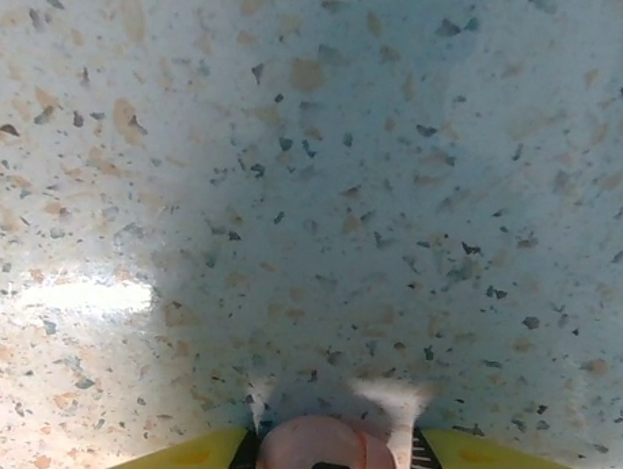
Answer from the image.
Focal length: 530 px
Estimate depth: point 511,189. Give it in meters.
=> 0.070 meters
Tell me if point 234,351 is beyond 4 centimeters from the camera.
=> yes
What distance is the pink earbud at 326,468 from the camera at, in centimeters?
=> 7.8 centimeters
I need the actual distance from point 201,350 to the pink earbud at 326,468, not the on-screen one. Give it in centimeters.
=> 2.6 centimeters
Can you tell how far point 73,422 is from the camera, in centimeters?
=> 9.2 centimeters
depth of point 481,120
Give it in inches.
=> 2.6 inches
